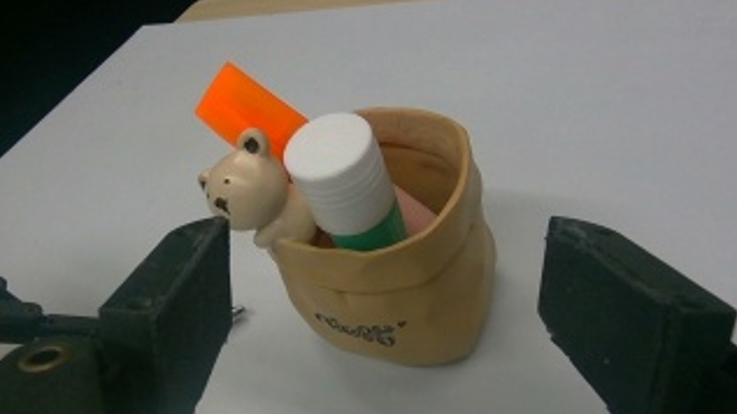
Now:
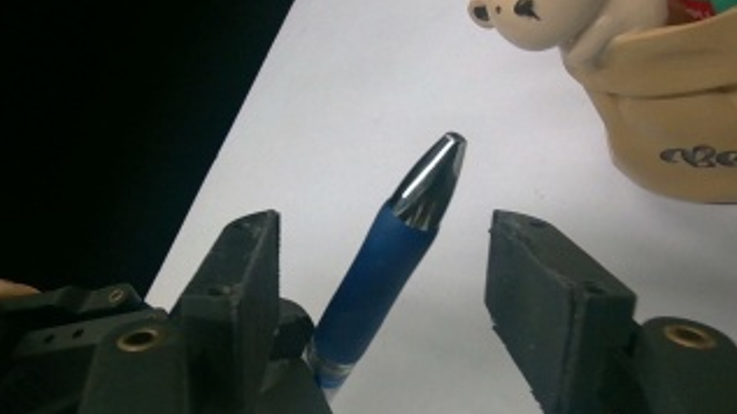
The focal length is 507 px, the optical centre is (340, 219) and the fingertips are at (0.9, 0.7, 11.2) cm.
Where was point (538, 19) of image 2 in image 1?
[229, 214]
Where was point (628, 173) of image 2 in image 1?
[304, 318]
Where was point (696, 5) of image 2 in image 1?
[327, 236]
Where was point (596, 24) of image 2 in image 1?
[274, 223]
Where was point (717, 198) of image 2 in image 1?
[352, 350]
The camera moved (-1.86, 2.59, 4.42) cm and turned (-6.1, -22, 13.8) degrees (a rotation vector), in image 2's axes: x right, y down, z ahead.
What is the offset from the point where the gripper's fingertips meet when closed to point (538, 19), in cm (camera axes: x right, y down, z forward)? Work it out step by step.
Match in image 1: (229, 214)
Lens distortion: small
Without the rotation = (229, 214) rotated by (6.1, 22, -13.8) degrees = (420, 163)
Shift in y = 163 - 19 = 144 px
Pixels from centre = 163 - 219 = -56 px
Depth = (focal length * move down - pixels from centre * move ahead) / shift = (507 * 2.59 - (-56) * 4.42) / 144 = (1313.13 - (-247.52)) / 144 = 1560.65 / 144 = 10.8 cm
Right of the camera = (x - centre x) * depth / focal length = (538 - 340) * 10.8 / 507 = 4.2 cm
Down from the camera = (y - centre y) * depth / focal length = (19 - 219) * 10.8 / 507 = -4.3 cm
Offset = (right, down, depth) - fingertips = (4.2, -4.3, 10.8) - (0.9, 0.7, 11.2) = (3.3, -5.0, -0.4) cm
Would the fingertips close on that exact spot? no
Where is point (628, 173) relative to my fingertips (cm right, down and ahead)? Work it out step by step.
Match in image 1: (304, 318)
Lens distortion: small
Without the rotation = (304, 318) rotated by (6.1, 22, -13.8) degrees = (521, 248)
Shift in x = 521 - 628 = -107 px
Pixels from centre = 521 - 340 = 181 px
Depth = (focal length * move right - pixels from centre * move ahead) / shift = (507 * (-1.86) - 181 * 4.42) / (-107) = (-943.02 - 800.02) / (-107) = -1743.04 / (-107) = 16.3 cm
Right of the camera = (x - centre x) * depth / focal length = (628 - 340) * 16.3 / 507 = 9.3 cm
Down from the camera = (y - centre y) * depth / focal length = (173 - 219) * 16.3 / 507 = -1.5 cm
Offset = (right, down, depth) - fingertips = (9.3, -1.5, 16.3) - (0.9, 0.7, 11.2) = (8.4, -2.2, 5.1) cm
Would the fingertips close on that exact spot? no
